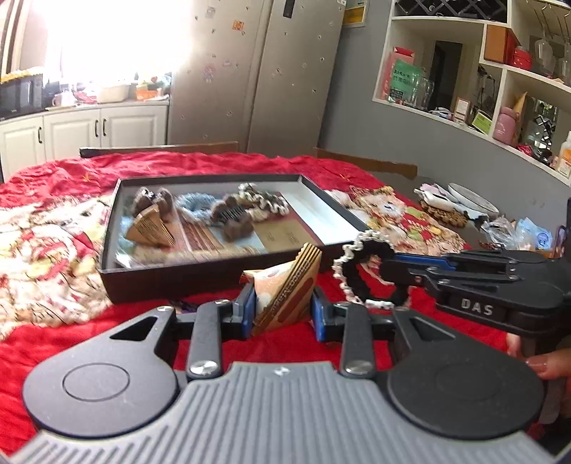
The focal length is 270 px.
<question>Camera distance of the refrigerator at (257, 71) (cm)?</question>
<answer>Roughly 126.5 cm from the viewpoint.</answer>
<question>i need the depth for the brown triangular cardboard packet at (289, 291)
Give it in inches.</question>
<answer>It's 5.3 in away.</answer>
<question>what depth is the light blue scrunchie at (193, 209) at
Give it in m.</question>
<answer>The camera is 0.347 m from the light blue scrunchie at (193, 209).</answer>
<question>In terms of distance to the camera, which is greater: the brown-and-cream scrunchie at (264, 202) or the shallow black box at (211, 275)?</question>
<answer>The brown-and-cream scrunchie lies farther out.</answer>
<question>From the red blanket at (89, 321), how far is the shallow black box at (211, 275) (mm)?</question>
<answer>Close to 129 mm.</answer>
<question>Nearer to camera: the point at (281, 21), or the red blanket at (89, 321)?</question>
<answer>The red blanket at (89, 321) sits closer.</answer>
